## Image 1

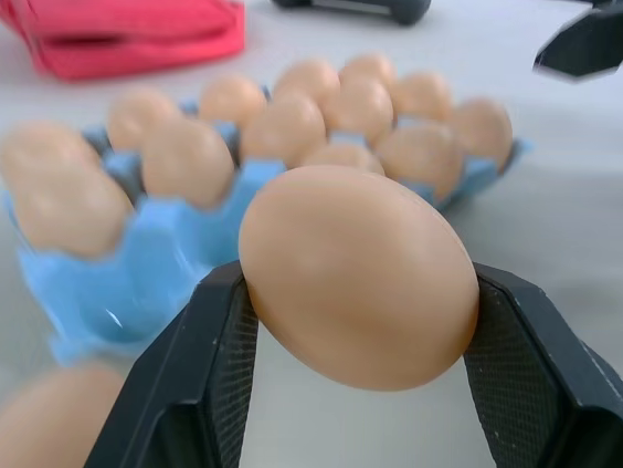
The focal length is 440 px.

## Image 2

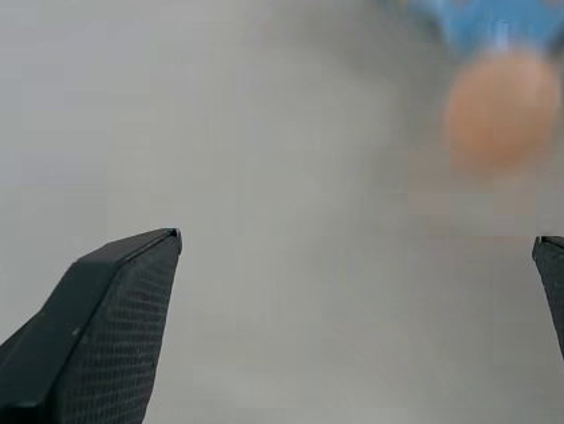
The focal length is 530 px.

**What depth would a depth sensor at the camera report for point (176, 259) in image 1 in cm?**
16.7

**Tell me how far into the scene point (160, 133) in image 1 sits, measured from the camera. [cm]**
19.1

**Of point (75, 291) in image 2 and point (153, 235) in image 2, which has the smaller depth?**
point (75, 291) in image 2

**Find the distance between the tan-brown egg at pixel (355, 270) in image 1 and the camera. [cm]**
7.6

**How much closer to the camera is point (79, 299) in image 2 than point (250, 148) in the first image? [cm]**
13.3

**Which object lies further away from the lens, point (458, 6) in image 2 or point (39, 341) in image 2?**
point (458, 6) in image 2

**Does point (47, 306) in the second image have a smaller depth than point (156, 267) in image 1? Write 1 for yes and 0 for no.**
1

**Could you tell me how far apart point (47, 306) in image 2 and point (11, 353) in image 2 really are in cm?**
0.7

